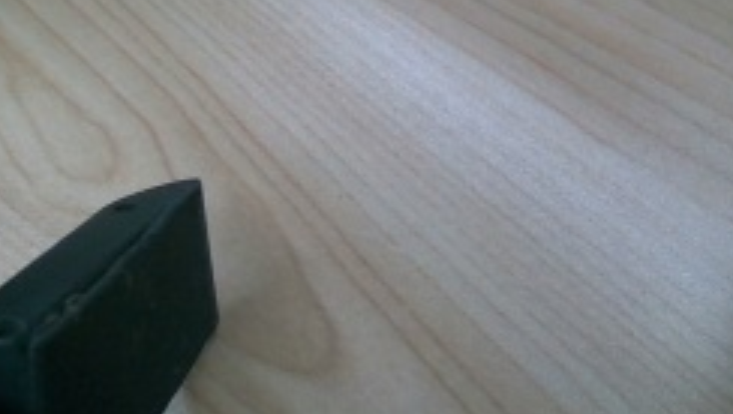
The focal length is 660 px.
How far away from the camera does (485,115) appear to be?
138 mm

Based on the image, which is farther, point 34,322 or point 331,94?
point 331,94

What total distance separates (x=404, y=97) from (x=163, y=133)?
5.2 cm

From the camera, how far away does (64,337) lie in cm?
6.5

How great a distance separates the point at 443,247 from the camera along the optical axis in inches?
5.00

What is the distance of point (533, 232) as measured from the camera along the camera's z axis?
126 mm

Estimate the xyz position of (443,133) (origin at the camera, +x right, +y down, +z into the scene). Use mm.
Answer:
(16, -16, 137)

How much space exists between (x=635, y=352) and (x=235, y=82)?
3.93 inches

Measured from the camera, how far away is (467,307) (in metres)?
0.12

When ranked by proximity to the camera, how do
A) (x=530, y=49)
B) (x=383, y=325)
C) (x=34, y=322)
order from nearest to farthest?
(x=34, y=322), (x=383, y=325), (x=530, y=49)

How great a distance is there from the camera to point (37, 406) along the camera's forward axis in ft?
0.21

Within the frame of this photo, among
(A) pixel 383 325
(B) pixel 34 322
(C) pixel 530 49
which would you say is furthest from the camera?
(C) pixel 530 49

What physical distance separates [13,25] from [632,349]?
0.15 meters

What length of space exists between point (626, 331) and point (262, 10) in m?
0.11

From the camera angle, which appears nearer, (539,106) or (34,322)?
(34,322)

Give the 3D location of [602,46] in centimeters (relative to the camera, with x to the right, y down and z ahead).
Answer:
(5.4, -3.7, 14.3)

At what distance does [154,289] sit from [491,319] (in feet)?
0.20

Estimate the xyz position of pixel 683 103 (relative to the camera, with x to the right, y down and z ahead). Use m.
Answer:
(0.069, -0.022, 0.134)

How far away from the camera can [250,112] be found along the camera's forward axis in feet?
0.47

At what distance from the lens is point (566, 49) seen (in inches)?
5.63

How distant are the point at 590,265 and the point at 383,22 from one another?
73 millimetres

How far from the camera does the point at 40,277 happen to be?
71 millimetres

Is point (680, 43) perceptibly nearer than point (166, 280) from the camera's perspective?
No
